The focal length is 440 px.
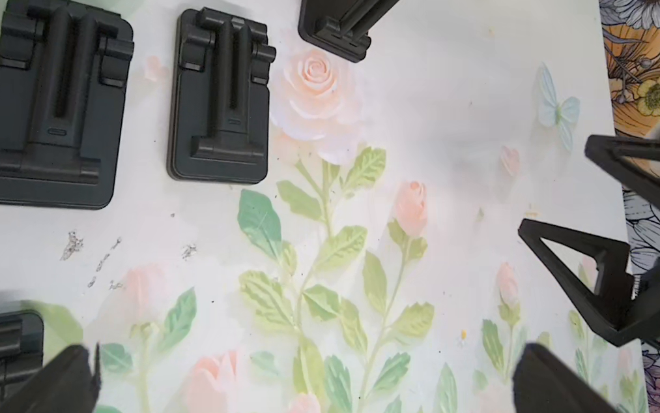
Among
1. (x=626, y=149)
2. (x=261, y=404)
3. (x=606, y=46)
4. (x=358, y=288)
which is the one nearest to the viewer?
(x=626, y=149)

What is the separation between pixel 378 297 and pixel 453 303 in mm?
98

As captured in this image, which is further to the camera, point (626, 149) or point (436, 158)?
point (436, 158)

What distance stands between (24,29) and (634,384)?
2.602 feet

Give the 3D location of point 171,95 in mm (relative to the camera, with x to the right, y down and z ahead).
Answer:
(-112, -74, 297)

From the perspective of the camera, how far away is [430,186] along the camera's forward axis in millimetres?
447

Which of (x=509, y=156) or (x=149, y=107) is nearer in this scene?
(x=149, y=107)

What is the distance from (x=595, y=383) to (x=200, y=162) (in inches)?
22.28

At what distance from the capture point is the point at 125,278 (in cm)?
27.8

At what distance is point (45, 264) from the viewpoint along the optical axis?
0.828 ft

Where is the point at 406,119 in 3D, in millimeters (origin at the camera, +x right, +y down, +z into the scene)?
(75, -83, 433)

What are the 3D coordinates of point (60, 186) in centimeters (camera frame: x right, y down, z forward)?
(-15.1, -1.1, 24.0)

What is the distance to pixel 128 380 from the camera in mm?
279

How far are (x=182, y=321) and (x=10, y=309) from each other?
0.317 ft

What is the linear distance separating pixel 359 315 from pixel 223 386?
0.123 m

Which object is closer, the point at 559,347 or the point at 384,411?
the point at 384,411

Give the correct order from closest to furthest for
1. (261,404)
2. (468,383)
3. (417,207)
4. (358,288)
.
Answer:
(261,404) < (358,288) < (417,207) < (468,383)

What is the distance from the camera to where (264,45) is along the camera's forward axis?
0.318 meters

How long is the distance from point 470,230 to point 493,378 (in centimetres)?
13.7

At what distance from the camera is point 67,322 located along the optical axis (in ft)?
0.852

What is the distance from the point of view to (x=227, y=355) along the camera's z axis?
0.317 metres

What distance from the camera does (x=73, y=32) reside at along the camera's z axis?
0.238 m

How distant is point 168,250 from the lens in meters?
0.295
